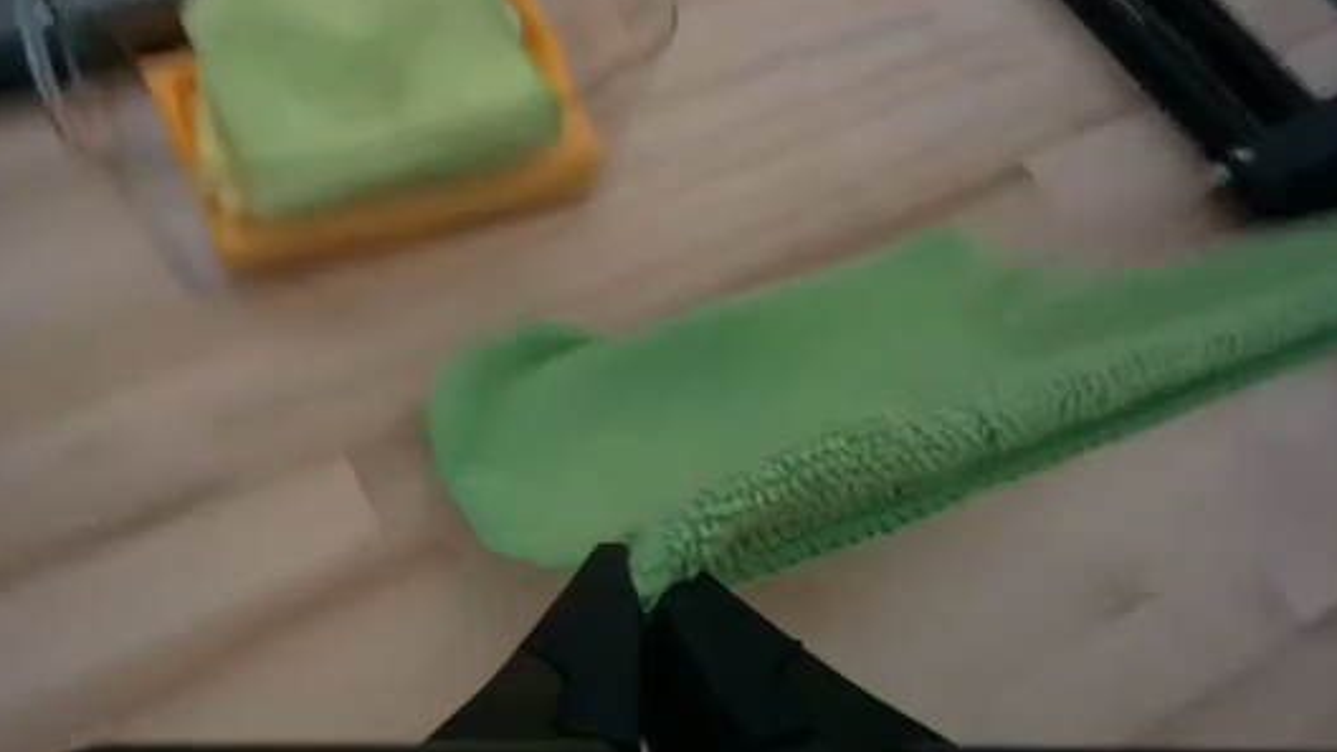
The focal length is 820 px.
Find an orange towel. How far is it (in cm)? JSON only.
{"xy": [391, 221], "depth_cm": 40.6}
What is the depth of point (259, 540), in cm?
35.4
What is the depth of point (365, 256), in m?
0.405
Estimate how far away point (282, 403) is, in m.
0.376
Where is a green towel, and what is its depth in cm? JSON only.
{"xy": [381, 94], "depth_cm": 39.2}
